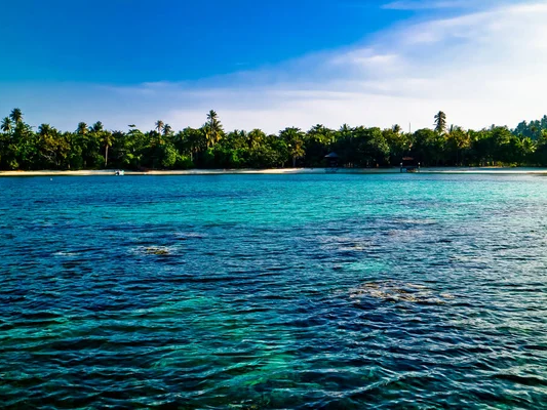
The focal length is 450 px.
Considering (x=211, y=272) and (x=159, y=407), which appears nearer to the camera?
(x=159, y=407)

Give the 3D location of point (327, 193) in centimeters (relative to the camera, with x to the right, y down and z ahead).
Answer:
(842, -181, 6969)

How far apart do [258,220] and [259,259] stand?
599 inches

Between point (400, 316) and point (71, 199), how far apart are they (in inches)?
2202

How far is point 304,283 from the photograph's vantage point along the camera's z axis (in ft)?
55.9

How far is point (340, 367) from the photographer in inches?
395

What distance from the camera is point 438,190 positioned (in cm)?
7424

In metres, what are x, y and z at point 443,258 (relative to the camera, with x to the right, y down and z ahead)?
(8.07, 2.55, 21.22)

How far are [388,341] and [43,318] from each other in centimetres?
987

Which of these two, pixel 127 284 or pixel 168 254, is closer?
pixel 127 284

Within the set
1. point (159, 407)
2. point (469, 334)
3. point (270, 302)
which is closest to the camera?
point (159, 407)

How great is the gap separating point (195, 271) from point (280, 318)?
7058mm

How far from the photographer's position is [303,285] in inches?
659

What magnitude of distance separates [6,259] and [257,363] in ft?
55.4

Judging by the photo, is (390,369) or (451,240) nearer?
(390,369)

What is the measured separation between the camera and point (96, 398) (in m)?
8.84

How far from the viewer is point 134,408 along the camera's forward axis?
8478 millimetres

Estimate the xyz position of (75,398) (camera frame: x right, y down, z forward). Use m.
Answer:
(-3.85, 3.76, 8.88)

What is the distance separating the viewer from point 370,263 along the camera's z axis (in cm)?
2023

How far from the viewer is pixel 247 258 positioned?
854 inches

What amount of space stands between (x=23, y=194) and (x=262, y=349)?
69.7 metres

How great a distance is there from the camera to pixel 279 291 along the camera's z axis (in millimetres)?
15960

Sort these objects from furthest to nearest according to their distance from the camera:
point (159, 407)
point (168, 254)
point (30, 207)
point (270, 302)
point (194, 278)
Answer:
point (30, 207)
point (168, 254)
point (194, 278)
point (270, 302)
point (159, 407)
